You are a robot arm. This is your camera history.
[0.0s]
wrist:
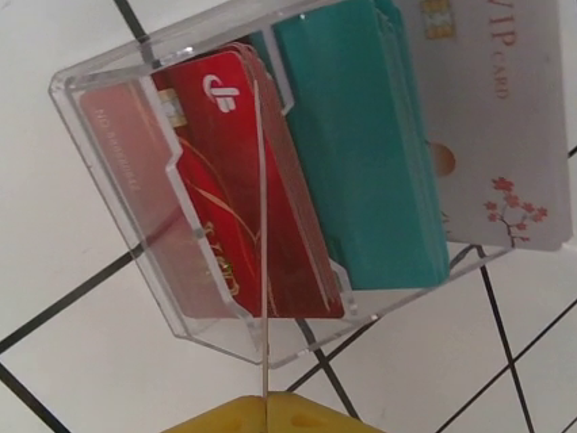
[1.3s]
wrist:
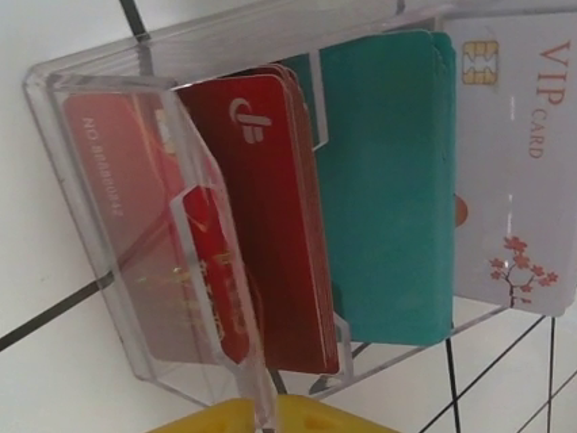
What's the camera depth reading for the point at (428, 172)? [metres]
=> Approximately 0.136 metres
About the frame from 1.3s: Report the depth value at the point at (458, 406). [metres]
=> Approximately 0.329 metres
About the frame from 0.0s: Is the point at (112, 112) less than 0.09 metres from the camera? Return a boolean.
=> False
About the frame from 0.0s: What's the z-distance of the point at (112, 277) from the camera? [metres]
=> Approximately 0.184 metres
